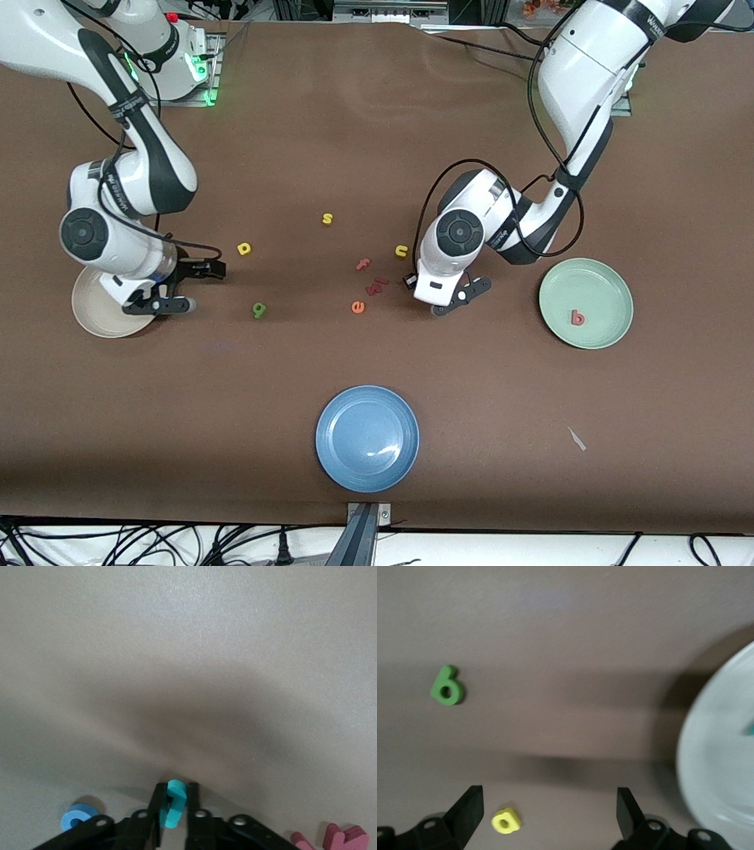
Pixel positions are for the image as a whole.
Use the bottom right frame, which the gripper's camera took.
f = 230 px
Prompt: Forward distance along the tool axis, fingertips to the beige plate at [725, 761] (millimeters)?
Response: It's 27 mm.

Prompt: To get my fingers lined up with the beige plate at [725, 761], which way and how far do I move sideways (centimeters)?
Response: About 14.5 cm to the right.

